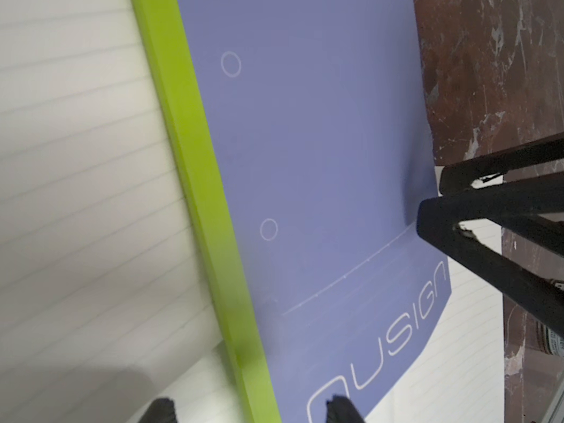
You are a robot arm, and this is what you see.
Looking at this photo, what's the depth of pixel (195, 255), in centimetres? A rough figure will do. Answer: Looking through the camera, pixel (195, 255) is about 11 cm away.
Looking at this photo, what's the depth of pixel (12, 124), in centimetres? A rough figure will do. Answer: Looking through the camera, pixel (12, 124) is about 7 cm away.
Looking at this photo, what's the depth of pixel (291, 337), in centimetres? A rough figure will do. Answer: Looking through the camera, pixel (291, 337) is about 12 cm away.
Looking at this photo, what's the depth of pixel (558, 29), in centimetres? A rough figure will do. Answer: Looking through the camera, pixel (558, 29) is about 41 cm away.
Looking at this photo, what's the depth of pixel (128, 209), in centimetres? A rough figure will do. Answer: Looking through the camera, pixel (128, 209) is about 9 cm away.
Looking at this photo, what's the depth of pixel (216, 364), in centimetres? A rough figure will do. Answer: Looking through the camera, pixel (216, 364) is about 12 cm away.
